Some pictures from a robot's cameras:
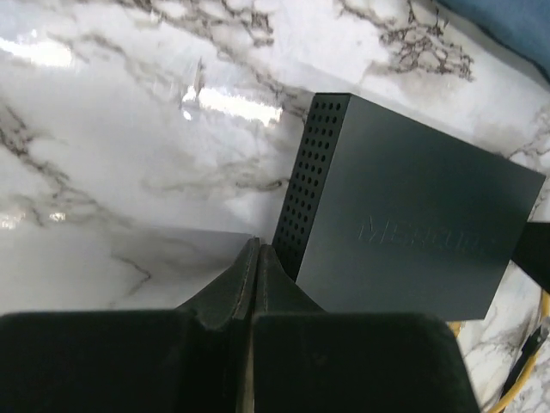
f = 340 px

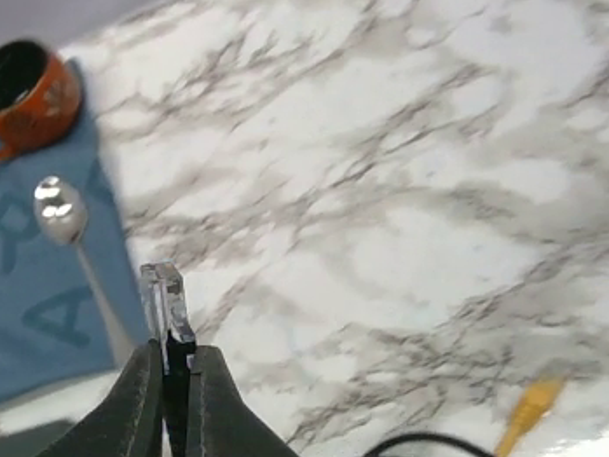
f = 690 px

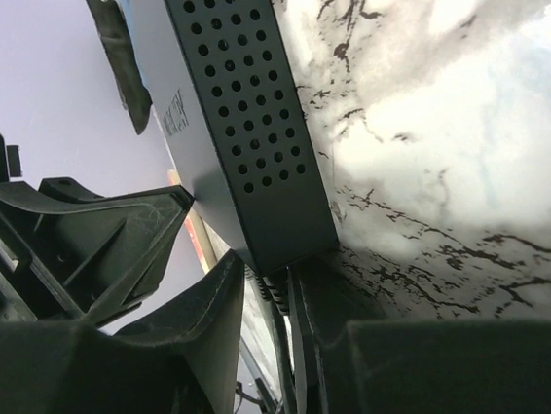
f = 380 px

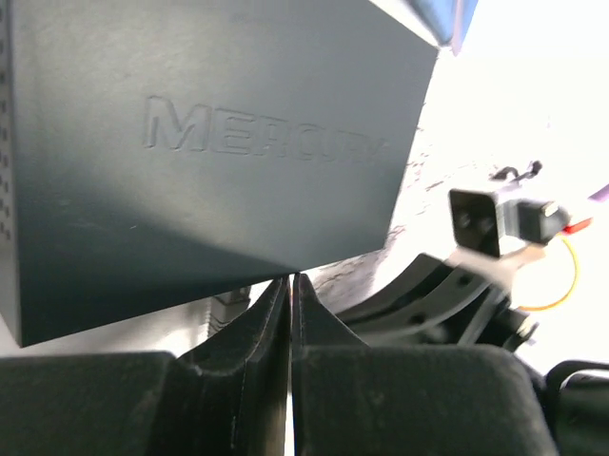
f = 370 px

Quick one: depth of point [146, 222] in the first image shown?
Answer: 128mm
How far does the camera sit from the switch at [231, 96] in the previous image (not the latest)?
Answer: 94mm
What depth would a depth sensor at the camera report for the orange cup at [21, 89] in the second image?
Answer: 534mm
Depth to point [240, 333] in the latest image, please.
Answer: 83mm
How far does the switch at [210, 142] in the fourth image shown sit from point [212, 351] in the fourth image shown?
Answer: 54mm
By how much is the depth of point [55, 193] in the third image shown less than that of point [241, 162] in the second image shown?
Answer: 256mm
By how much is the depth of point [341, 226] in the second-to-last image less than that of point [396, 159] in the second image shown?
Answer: 365mm
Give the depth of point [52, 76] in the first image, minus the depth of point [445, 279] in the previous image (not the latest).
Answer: 32mm
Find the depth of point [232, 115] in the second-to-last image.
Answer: 95mm
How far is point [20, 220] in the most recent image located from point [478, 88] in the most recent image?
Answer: 305mm
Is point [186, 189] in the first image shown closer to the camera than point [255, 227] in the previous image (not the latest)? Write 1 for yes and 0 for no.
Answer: 0
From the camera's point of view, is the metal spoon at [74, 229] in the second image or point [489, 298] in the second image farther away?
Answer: the metal spoon at [74, 229] in the second image
